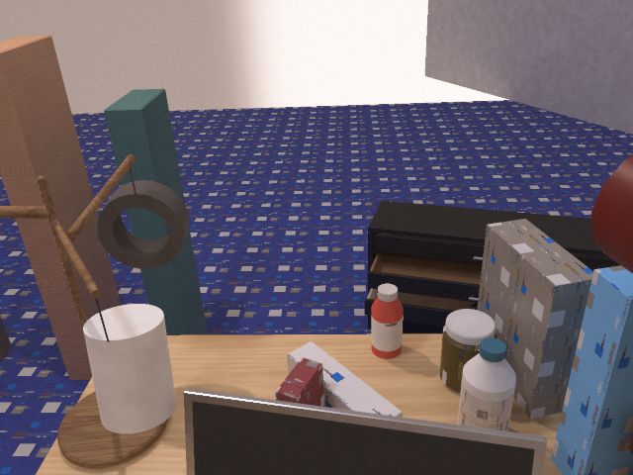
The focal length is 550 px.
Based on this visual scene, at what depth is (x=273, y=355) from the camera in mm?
886

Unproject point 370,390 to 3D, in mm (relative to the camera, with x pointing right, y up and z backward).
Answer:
(73, -208, -751)

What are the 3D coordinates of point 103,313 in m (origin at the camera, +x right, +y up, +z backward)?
(-0.220, -0.078, -0.571)

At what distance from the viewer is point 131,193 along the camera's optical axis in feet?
2.394

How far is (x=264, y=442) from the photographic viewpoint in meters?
0.525

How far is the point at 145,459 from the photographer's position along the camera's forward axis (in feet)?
2.354

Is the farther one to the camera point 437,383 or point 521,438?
point 437,383

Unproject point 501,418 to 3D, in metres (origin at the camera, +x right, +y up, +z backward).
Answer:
(0.228, -0.222, -0.678)

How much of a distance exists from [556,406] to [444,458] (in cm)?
33.7

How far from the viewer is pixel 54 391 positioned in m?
1.927

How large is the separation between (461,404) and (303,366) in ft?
0.683

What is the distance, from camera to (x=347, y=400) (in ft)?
2.418

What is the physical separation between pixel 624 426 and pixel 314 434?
34.6cm

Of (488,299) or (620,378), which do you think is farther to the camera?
(488,299)

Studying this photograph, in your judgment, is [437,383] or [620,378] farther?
[437,383]

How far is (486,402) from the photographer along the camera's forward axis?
665 mm

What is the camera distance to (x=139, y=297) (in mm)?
2422

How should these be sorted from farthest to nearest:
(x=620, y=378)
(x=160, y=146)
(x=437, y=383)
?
(x=160, y=146), (x=437, y=383), (x=620, y=378)

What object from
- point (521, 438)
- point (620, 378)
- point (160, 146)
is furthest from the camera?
point (160, 146)

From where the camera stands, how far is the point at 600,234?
1.388 ft

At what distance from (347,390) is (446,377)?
0.496 feet

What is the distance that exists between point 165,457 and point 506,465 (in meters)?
0.444

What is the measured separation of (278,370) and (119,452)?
0.253 metres
